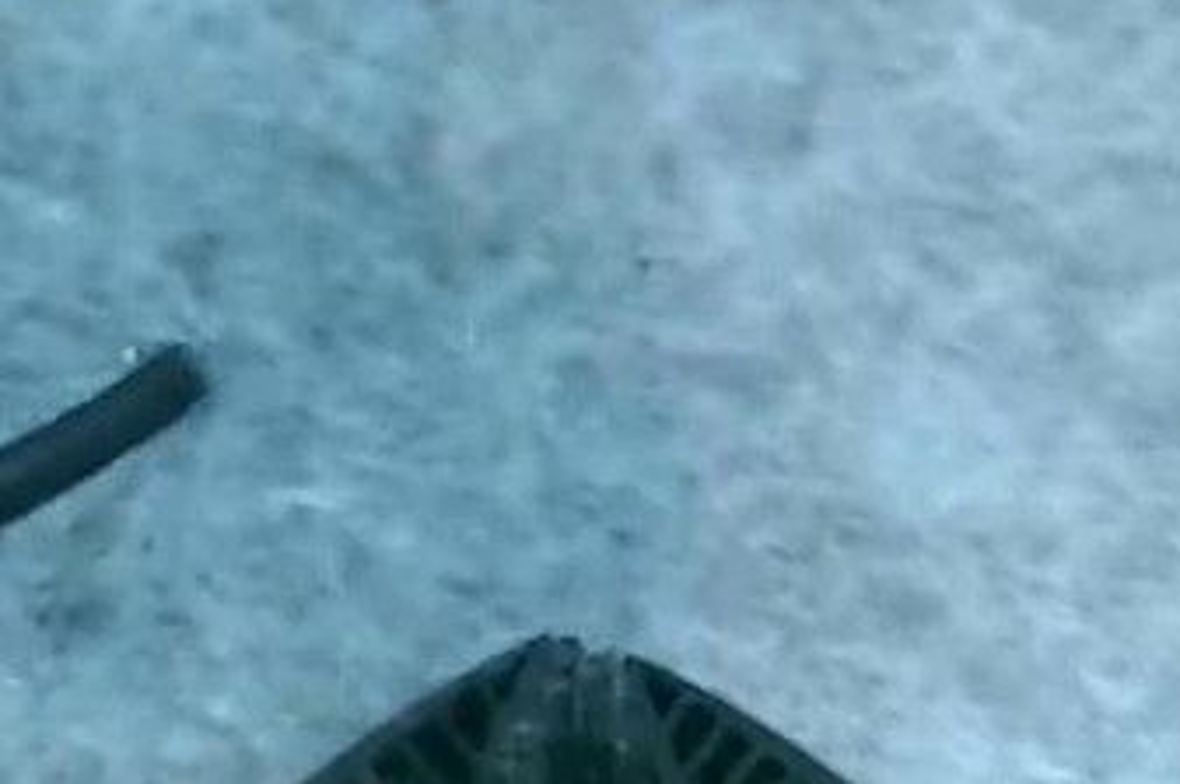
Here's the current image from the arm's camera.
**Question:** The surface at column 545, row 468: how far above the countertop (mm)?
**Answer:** 0 mm

